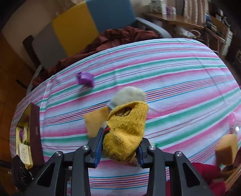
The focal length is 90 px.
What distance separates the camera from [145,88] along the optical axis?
22.6 centimetres

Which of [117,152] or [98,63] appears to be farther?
[98,63]

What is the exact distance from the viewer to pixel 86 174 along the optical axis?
1.95 inches

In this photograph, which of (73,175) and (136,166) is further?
(136,166)

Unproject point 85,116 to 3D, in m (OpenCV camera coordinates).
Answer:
(-0.071, 0.024, 0.188)

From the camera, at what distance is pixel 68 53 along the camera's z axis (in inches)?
29.00

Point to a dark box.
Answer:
[35,135]

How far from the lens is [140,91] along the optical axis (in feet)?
0.549

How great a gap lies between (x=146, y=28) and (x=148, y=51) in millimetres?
439

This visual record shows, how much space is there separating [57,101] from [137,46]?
0.380m

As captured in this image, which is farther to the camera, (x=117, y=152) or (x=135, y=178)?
(x=135, y=178)

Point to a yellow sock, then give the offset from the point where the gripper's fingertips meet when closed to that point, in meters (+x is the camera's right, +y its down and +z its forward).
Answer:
(128, 120), offset (0.008, -0.021, -0.037)

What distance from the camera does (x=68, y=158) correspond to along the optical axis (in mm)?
63

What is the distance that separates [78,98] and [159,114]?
227 millimetres

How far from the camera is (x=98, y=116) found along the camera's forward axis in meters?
0.183

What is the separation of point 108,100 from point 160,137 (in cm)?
15.2

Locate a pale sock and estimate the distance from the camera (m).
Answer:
[129, 95], 0.162 m

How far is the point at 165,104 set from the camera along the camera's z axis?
0.639 ft

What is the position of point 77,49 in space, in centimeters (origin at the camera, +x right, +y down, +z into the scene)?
(-40.5, -54.9, 72.8)

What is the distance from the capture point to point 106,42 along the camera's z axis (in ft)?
1.398
